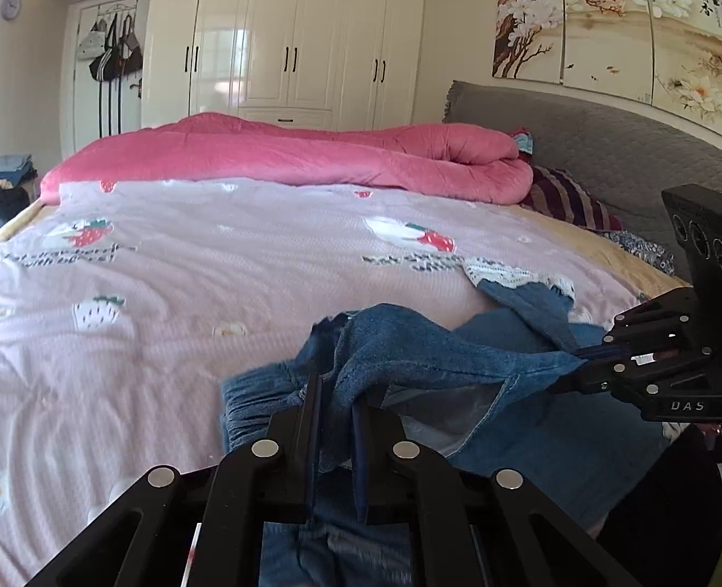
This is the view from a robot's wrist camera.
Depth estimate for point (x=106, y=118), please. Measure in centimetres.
Approximately 218.7cm.
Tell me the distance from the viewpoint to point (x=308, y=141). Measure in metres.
The camera is 0.801m from point (x=308, y=141).
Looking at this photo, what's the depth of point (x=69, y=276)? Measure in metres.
Estimated at 0.315m.
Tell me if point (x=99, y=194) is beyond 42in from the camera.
no
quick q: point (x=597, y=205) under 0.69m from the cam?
no
